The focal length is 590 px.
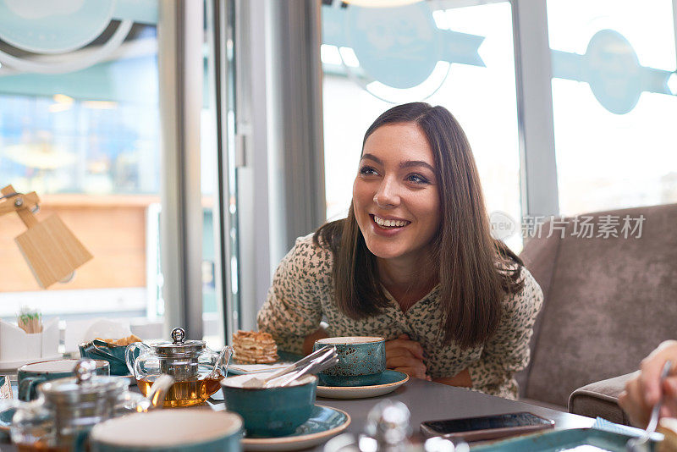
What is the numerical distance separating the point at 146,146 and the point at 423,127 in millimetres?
1602

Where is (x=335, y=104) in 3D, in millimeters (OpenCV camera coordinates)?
(-13, -528, 2578)

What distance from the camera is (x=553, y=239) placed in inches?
74.5

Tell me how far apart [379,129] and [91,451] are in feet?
3.34

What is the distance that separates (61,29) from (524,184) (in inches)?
77.1

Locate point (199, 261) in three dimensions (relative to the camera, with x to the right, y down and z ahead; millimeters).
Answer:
(-602, 156, 2566)

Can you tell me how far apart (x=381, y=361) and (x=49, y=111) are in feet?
6.67

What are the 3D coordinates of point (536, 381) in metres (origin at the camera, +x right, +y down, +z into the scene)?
(0.60, 0.47, 1.79)

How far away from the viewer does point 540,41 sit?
8.01ft

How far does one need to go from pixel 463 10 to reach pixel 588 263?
4.12 ft

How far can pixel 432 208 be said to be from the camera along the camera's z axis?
1.27 m

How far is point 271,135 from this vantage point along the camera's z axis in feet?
8.58

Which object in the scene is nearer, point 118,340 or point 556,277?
point 118,340

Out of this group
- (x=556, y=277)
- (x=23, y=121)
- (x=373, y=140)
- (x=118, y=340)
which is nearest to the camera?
(x=118, y=340)

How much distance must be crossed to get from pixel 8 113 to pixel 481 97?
1.90m

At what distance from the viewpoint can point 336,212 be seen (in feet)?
8.34

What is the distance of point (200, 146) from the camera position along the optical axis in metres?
2.57

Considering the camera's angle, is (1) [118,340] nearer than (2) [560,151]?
Yes

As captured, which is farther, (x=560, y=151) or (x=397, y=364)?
(x=560, y=151)

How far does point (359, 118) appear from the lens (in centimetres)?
254

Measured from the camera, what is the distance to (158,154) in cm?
255

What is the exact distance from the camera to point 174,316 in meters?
2.53

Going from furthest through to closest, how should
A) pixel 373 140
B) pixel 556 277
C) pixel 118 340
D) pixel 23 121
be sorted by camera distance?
pixel 23 121, pixel 556 277, pixel 373 140, pixel 118 340
